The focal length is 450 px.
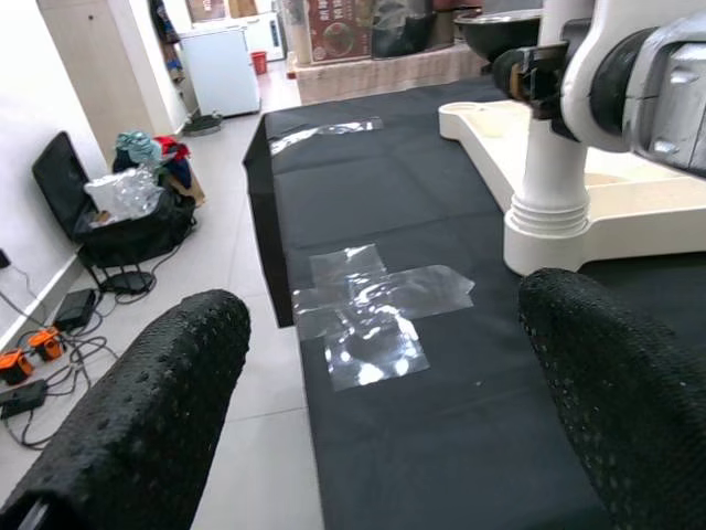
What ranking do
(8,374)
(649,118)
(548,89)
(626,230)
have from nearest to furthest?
1. (649,118)
2. (548,89)
3. (626,230)
4. (8,374)

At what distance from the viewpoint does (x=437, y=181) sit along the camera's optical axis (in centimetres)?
47.2

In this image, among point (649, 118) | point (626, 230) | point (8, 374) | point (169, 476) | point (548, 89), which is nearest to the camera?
point (169, 476)

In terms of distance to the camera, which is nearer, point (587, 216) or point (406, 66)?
point (587, 216)

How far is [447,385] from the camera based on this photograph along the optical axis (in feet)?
0.781

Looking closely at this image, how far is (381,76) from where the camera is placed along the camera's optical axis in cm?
137.1

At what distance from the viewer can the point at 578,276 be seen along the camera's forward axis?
0.091 meters

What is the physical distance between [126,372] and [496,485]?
0.171 metres

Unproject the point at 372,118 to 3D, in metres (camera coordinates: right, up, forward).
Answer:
(0.017, 0.230, 0.711)

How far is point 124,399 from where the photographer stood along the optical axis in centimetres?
6.1

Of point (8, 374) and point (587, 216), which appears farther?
point (8, 374)

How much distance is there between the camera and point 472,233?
37.2 cm

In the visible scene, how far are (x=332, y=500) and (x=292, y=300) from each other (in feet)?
0.518

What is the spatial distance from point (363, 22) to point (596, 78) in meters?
1.302

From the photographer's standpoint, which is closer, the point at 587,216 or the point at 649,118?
the point at 649,118

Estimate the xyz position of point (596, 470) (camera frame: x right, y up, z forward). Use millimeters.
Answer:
(39, -34, 75)

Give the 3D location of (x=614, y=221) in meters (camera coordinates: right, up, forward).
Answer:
(0.172, 0.029, 0.305)

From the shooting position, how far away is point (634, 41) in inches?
7.28

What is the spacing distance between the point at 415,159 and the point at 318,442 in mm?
388

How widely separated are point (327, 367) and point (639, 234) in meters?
0.230

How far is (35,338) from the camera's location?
1.369 m

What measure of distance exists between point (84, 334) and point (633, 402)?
1.730 m

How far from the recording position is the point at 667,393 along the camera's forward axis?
0.200 feet
